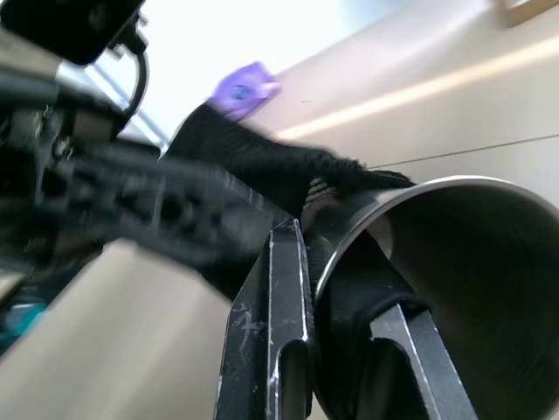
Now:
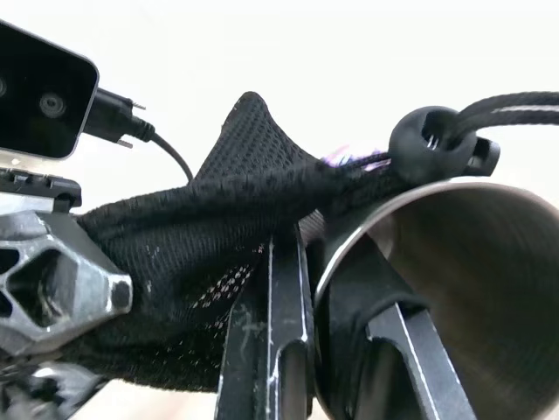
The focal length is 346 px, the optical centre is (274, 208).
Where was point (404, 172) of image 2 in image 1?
moved
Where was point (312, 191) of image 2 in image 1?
moved
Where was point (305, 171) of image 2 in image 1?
moved
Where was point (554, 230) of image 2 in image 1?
on the gripper
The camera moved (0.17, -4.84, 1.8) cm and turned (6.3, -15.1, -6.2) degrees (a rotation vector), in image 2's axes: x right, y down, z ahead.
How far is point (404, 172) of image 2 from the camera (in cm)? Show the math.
In image 1: it moved, so can't triangulate
Estimated depth ≈ 6.6 cm
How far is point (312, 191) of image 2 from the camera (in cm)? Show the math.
In image 1: it moved, so can't triangulate
Estimated depth ≈ 7.2 cm
